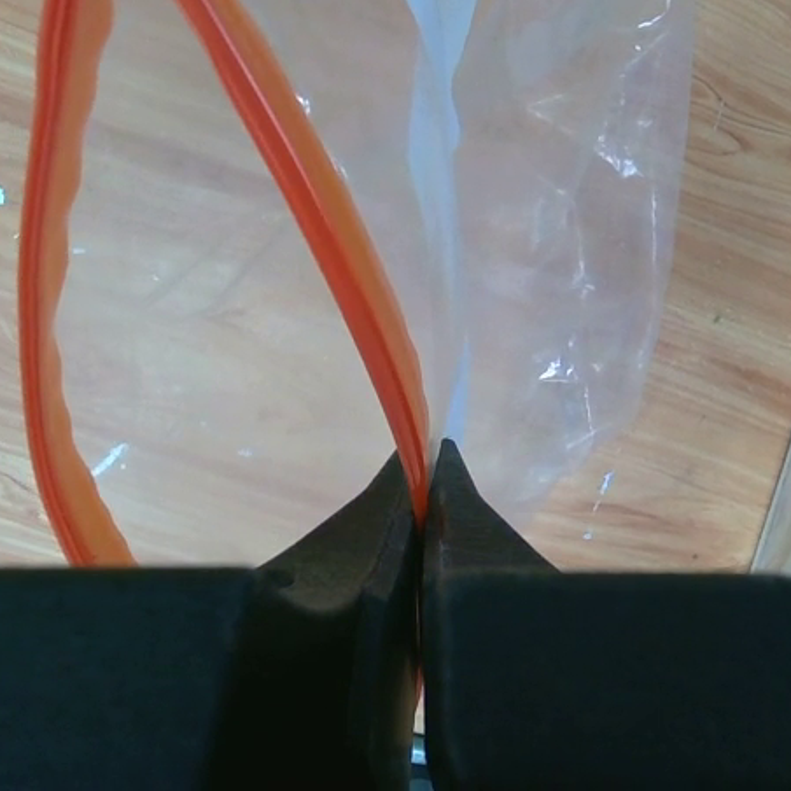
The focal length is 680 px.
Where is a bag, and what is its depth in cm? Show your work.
Position in the image: (461, 109)
Endpoints: (21, 257), (669, 257)
Apparent size = 669 - 21 = 648 px
True size ≈ 31.2 cm
Depth = focal length * true size / apparent size = 680 * 31.2 / 648 = 32.7 cm
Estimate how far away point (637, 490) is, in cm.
37.2
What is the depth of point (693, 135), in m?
0.332
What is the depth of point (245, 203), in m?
0.321
